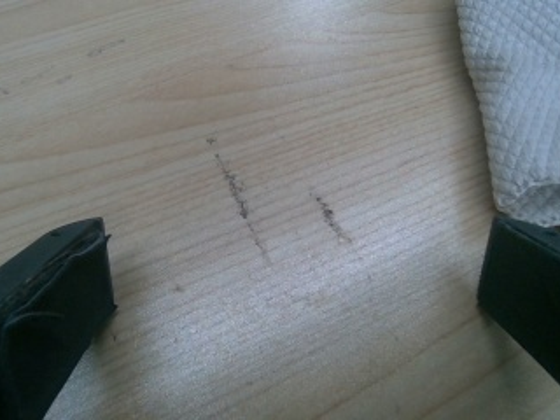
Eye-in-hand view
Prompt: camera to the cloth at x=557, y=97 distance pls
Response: 4.6 inches

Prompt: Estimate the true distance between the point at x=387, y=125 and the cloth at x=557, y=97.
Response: 1.9 inches

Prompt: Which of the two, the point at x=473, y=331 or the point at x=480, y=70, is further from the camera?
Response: the point at x=480, y=70

